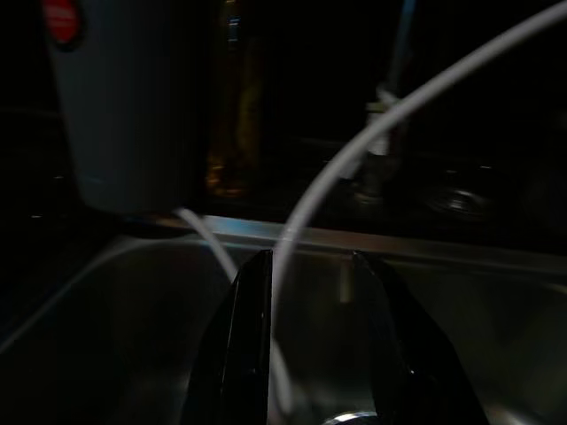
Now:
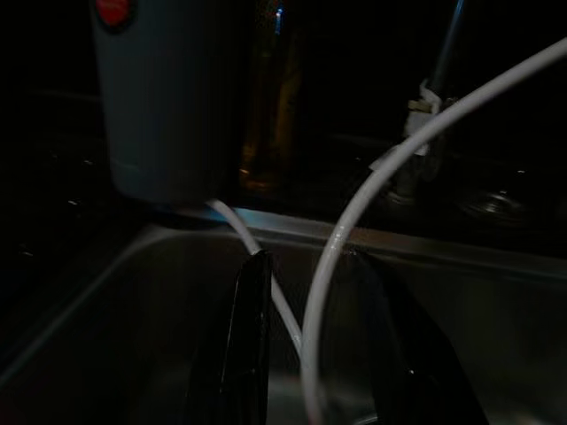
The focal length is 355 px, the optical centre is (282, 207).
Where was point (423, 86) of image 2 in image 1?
[381, 88]
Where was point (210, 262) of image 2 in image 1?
[180, 270]
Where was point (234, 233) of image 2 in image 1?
[202, 240]
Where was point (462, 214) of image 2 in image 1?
[428, 211]
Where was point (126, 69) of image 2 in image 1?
[82, 85]
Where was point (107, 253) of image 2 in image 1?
[72, 265]
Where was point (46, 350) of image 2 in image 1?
[3, 363]
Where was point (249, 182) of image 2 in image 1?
[217, 190]
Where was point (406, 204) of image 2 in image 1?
[373, 203]
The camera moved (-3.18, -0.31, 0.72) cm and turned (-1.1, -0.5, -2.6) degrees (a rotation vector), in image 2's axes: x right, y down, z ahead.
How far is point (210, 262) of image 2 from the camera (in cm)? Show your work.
Same point in image 1: (180, 270)
Lens distortion: small
Without the rotation = (180, 270) rotated by (1.1, 0.5, 2.6) degrees = (181, 258)
Disparity in x = 181 - 210 = -29 px
Pixels from centre = 181 - 282 = -101 px
Depth = (focal length * move right - pixels from centre * move ahead) / disparity = (355 * (-3.18) - (-101) * 0.72) / (-29) = (-1128.9 - (-72.72)) / (-29) = -1056.18 / (-29) = 36.4 cm
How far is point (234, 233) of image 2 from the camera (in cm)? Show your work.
Same point in image 1: (202, 240)
Lens distortion: small
Without the rotation = (202, 240) rotated by (1.1, 0.5, 2.6) degrees = (204, 230)
Disparity in x = 204 - 234 = -30 px
Pixels from centre = 204 - 282 = -78 px
Depth = (focal length * move right - pixels from centre * move ahead) / disparity = (355 * (-3.18) - (-78) * 0.72) / (-30) = (-1128.9 - (-56.16)) / (-30) = -1072.74 / (-30) = 35.8 cm
